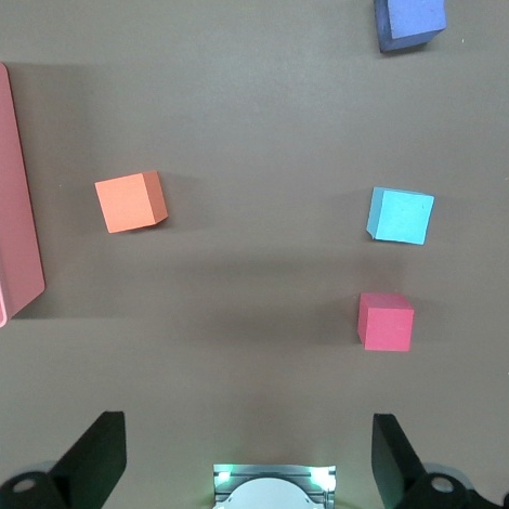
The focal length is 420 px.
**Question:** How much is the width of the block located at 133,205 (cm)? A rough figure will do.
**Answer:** 8 cm.

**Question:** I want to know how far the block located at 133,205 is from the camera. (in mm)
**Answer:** 499 mm.

